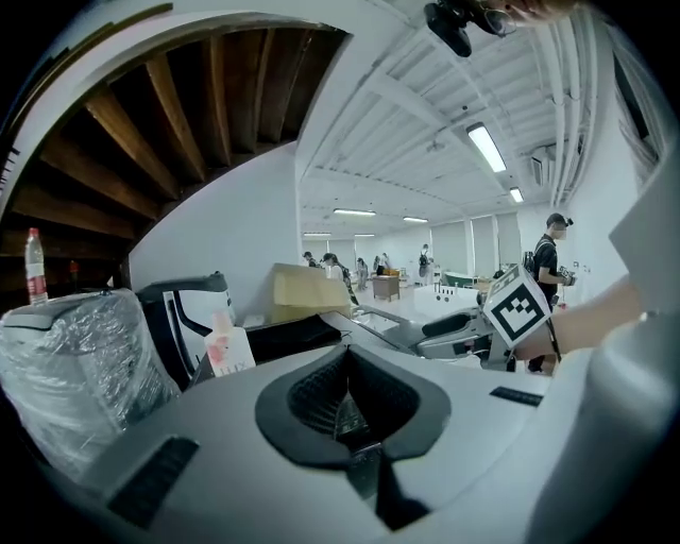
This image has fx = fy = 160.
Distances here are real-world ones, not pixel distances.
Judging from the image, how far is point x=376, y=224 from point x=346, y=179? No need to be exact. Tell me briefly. Straight-line distance, point x=376, y=224 to point x=346, y=179: 2.9 metres.
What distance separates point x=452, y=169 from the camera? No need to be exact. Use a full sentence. The distance between the lens and point x=452, y=169 is 2.2 metres.
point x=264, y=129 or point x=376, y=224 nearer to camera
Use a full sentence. In the comparison between point x=264, y=129 and point x=376, y=224, the closer to the camera is point x=264, y=129.
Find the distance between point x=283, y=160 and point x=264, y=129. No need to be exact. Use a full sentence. In the real scene, point x=283, y=160 and point x=264, y=129 are separated by 0.4 metres, point to point.
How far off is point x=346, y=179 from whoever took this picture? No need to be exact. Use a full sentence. The camera's distance to point x=346, y=179 comes out to 2.5 metres.
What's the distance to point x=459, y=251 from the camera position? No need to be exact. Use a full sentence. Seen from the camera, point x=459, y=251 lies at a depth of 4.7 metres.
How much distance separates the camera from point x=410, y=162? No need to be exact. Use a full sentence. Point x=410, y=162 sits 2.1 metres from the camera.
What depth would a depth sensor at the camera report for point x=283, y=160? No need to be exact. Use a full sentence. Point x=283, y=160 sits 1.5 metres from the camera.
